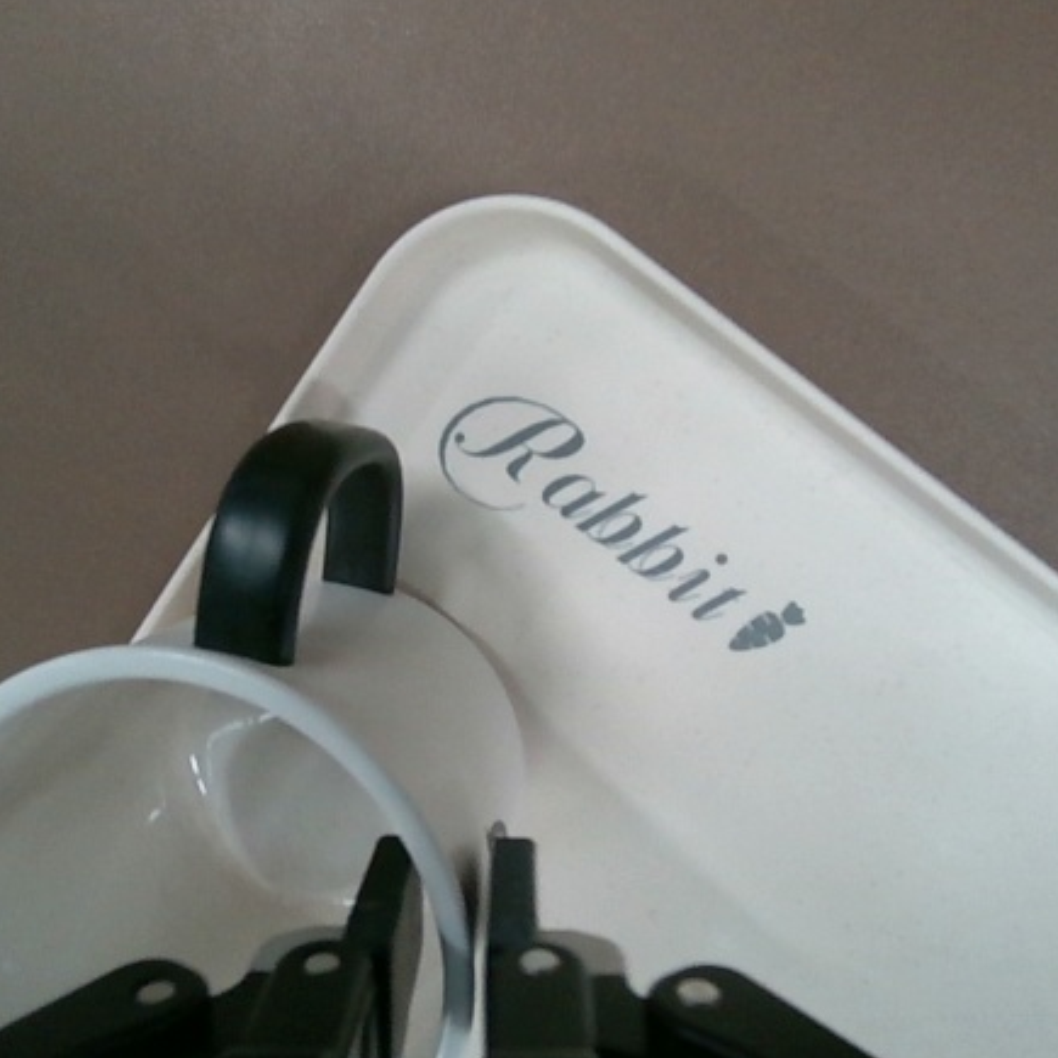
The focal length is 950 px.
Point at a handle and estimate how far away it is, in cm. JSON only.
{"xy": [305, 473], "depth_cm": 14.6}
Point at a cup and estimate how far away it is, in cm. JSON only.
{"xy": [166, 796], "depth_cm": 20.2}
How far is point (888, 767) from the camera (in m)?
0.205
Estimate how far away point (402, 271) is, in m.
0.196
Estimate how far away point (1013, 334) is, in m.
0.188
